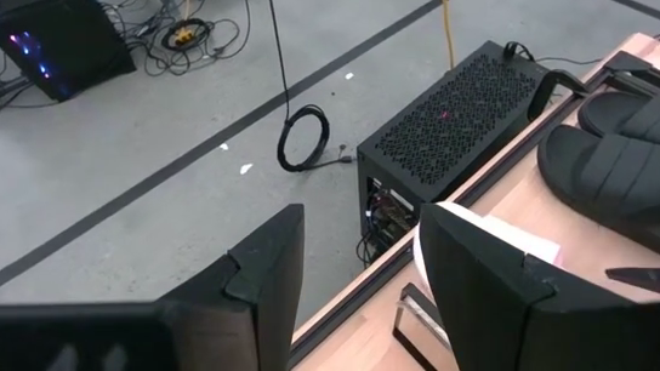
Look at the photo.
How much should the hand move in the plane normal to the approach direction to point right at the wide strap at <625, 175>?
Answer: Right: 29.0 cm and down: 9.8 cm
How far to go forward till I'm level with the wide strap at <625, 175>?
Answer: 27.0 cm
